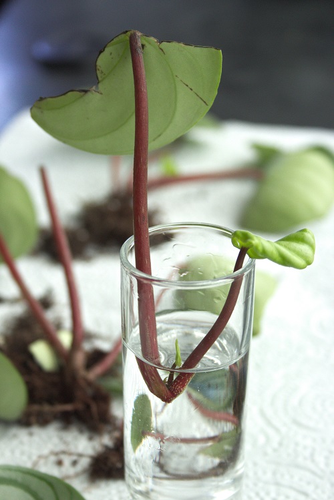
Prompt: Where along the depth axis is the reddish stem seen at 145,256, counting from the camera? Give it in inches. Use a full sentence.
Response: From where the picture was taken, the reddish stem seen at 145,256 is about 11.5 inches away.

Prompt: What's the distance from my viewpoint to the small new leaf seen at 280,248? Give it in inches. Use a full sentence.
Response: Along the camera's viewing axis, the small new leaf seen at 280,248 is 10.6 inches out.

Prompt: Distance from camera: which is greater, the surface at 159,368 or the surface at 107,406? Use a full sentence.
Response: Between the surface at 159,368 and the surface at 107,406, the greater distance from the camera belongs to the surface at 107,406.

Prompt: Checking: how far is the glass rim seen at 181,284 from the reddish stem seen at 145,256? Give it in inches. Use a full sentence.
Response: Measured in 3D, the distance from the glass rim seen at 181,284 to the reddish stem seen at 145,256 is 0.6 inches.

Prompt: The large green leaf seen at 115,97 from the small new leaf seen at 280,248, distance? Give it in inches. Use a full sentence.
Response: The segment joining the large green leaf seen at 115,97 and the small new leaf seen at 280,248 has a length of 2.9 inches.

